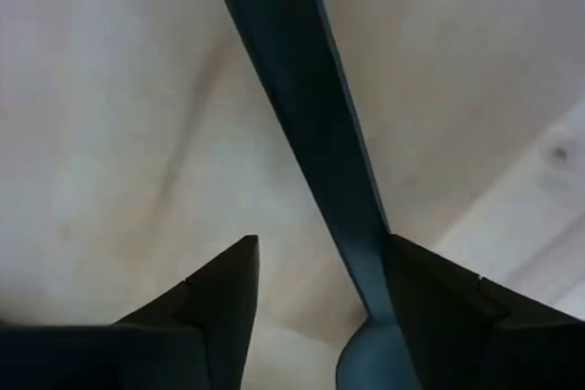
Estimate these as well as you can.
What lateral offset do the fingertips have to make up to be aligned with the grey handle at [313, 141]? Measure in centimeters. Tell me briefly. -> Something like 0.6 cm to the left.
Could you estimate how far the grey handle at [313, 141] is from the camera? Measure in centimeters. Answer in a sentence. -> I'd estimate 9.3 cm.
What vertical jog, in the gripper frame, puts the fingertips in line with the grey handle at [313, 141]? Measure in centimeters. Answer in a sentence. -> Moving 3.6 cm up aligns it.
